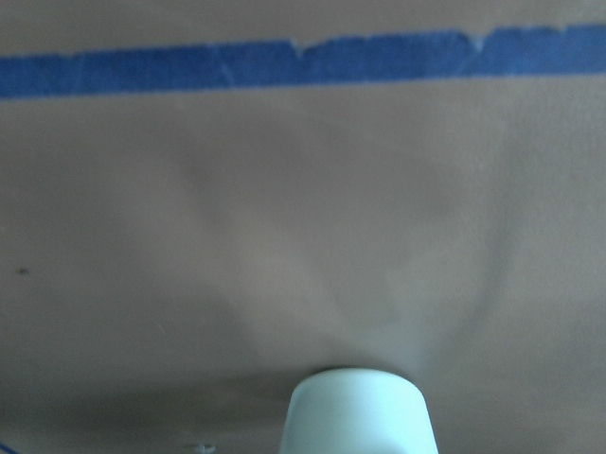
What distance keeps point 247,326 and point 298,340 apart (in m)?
0.020

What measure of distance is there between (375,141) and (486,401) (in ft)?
0.489

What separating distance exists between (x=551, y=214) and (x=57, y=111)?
0.120 meters

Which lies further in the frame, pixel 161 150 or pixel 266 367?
pixel 266 367

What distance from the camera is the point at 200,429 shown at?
0.794 ft

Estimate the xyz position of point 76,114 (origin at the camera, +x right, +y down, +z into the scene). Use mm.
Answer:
(-51, -26, 98)

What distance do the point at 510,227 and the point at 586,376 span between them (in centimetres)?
9.9

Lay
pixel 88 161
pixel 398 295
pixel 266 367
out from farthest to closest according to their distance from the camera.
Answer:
pixel 266 367
pixel 398 295
pixel 88 161

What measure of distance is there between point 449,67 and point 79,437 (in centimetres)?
29.1

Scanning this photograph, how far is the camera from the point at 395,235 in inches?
4.73

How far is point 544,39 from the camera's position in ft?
0.263

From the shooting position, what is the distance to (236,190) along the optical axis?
11.2 cm

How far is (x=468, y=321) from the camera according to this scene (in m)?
0.149

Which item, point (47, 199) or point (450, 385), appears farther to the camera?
point (450, 385)

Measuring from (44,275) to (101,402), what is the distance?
108mm

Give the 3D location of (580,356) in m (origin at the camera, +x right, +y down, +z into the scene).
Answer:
(0.102, 0.046, 0.161)

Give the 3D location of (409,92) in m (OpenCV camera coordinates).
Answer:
(0.022, -0.028, 0.090)

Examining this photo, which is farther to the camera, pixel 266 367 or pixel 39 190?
pixel 266 367

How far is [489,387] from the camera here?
0.602 feet

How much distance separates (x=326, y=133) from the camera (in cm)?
9.8

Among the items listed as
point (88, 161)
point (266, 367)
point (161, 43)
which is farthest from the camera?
point (266, 367)

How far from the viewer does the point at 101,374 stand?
7.76 inches

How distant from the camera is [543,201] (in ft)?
0.356
